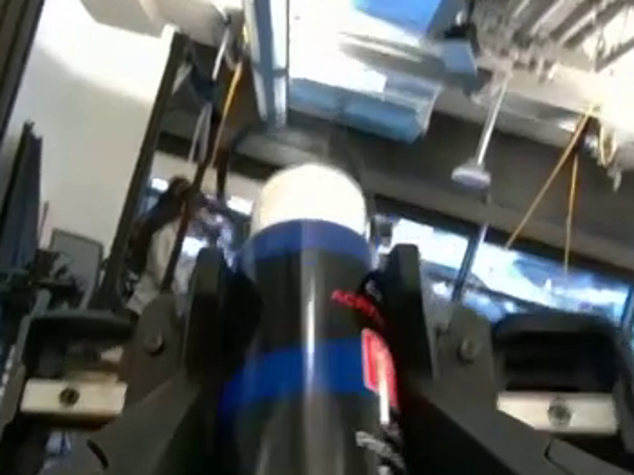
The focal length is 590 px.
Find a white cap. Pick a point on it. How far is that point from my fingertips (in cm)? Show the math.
Where the fingertips would meet: at (313, 397), depth ≈ 10.9 cm
White cap: at (309, 192), depth ≈ 11.6 cm
Ahead = object depth - fingertip depth = 11.6 - 10.9 = 0.7 cm
Right of the fingertips ≈ 0.0 cm
Down from the fingertips ≈ -3.9 cm
Straight-line distance = √(ahead² + right² + down²) = √(0.7² + 0.0² + (-3.9)²) = 4.0 cm
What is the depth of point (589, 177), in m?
4.129
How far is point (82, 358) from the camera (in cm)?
18.6
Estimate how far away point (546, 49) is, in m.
3.173
